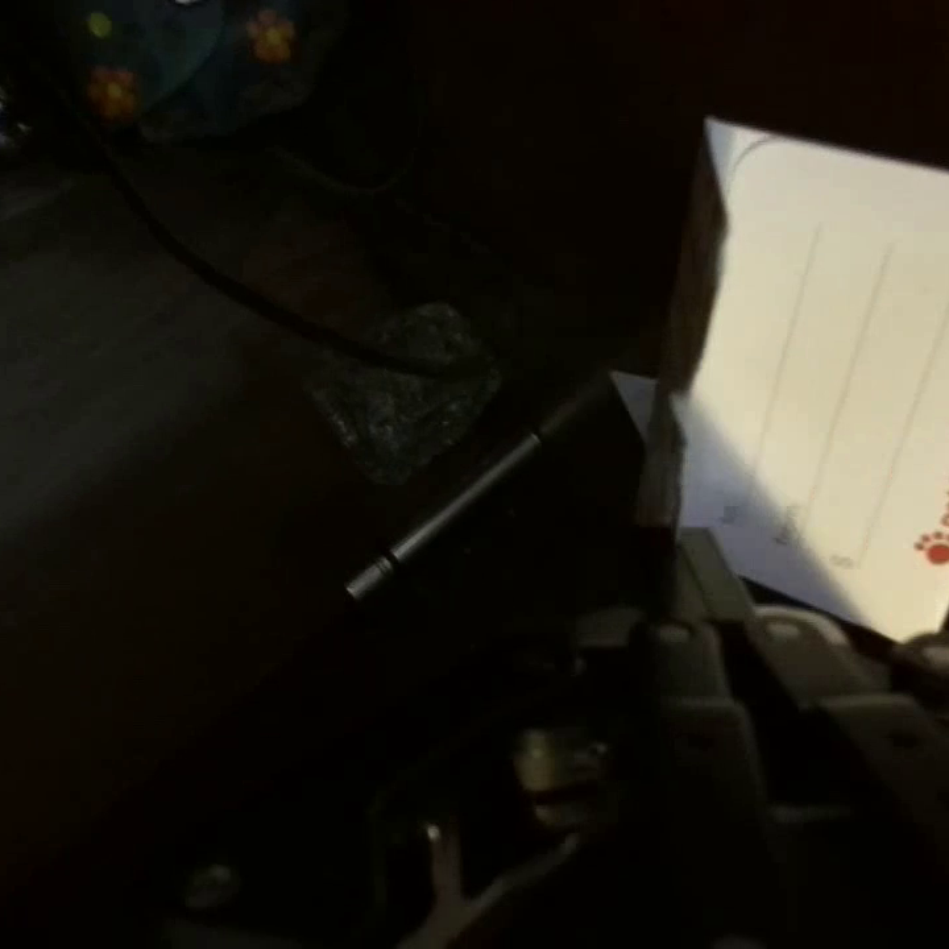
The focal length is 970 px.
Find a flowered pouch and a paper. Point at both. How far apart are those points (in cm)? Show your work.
Flowered pouch: at (207, 63), depth ~ 29.2 cm
Paper: at (823, 423), depth ~ 16.2 cm
Offset in the image plane ~ 18.4 cm
Depth offset = 29.2 - 16.2 = 13.0 cm
Straight-line distance = sqrt(offset in the image plane**2 + depth offset**2) = sqrt(18.4**2 + 13.0**2) = 22.5 cm
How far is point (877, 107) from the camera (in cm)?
19.2
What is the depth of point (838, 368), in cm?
15.8
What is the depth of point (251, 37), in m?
0.30
